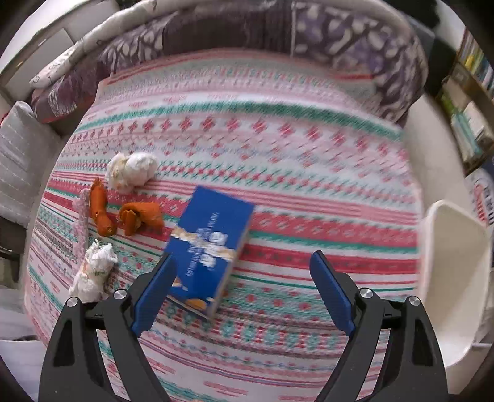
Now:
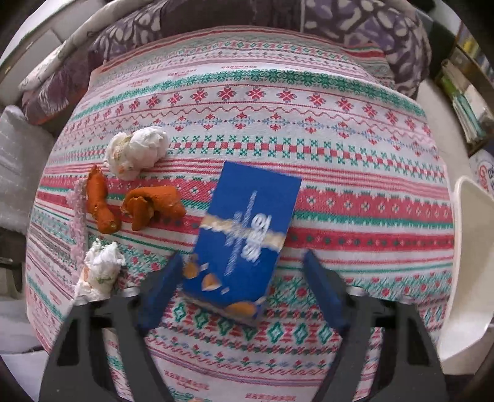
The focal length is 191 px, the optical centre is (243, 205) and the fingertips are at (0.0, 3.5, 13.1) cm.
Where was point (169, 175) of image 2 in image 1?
[156, 193]
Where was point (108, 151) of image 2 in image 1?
[109, 168]
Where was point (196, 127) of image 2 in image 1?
[180, 153]
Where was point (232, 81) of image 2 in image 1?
[213, 111]
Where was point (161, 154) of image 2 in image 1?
[150, 175]
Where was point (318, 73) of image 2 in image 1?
[292, 104]
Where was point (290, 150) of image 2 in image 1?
[254, 178]
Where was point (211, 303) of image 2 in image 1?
[175, 296]
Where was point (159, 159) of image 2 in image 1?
[149, 179]
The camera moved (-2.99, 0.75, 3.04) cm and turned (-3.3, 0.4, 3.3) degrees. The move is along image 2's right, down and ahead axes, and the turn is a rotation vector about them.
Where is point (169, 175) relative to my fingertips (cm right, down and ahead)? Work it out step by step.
Same point in image 1: (156, 193)
Lens distortion: too large to triangulate
Estimated depth ≈ 15.1 cm
Right of the camera ≈ -6.2 cm
Down from the camera ≈ -2.5 cm
Offset = (right, down, depth) - fingertips = (-6.2, -2.5, 15.1) - (0.0, 3.5, 13.1) = (-6.2, -6.0, 2.0) cm
Between the fingers? no
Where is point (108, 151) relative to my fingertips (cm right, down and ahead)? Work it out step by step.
Same point in image 1: (109, 168)
Lens distortion: too large to triangulate
Estimated depth ≈ 13.6 cm
Right of the camera ≈ -12.2 cm
Down from the camera ≈ -4.9 cm
Offset = (right, down, depth) - fingertips = (-12.2, -4.9, 13.6) - (0.0, 3.5, 13.1) = (-12.2, -8.4, 0.5) cm
Between the fingers? no
